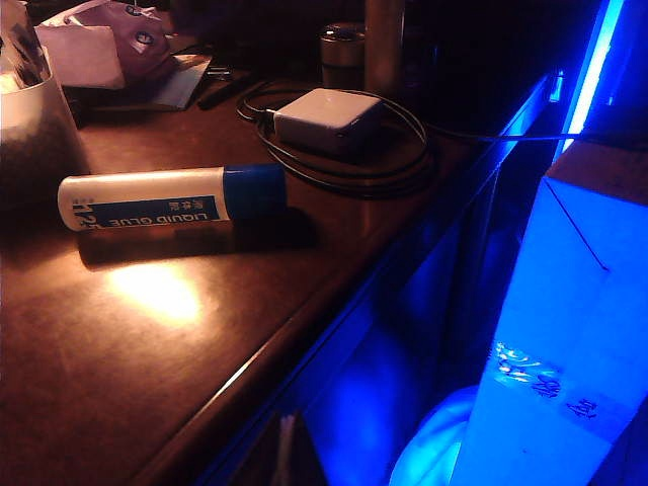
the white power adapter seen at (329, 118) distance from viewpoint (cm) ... 40.9
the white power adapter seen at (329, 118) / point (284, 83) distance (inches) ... 7.4
